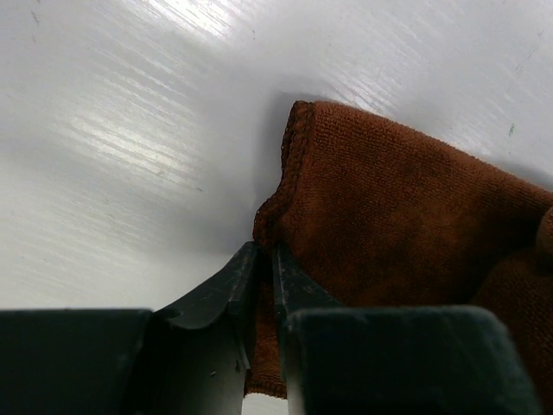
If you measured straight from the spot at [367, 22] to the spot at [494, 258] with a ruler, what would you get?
Around 0.117 m, point to point.
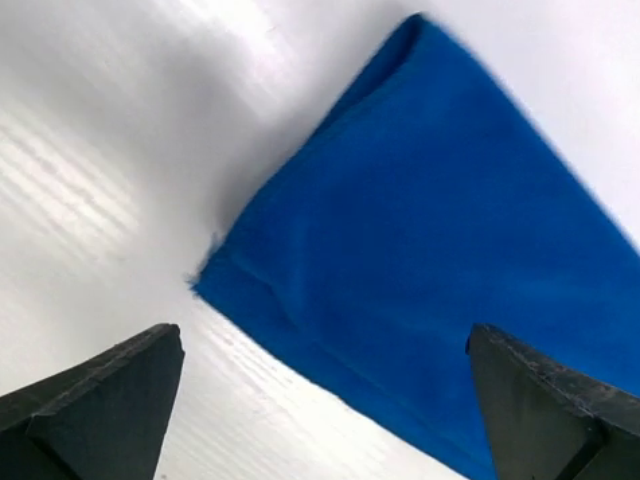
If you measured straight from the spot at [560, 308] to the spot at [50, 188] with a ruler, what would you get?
Around 0.235 m, point to point.
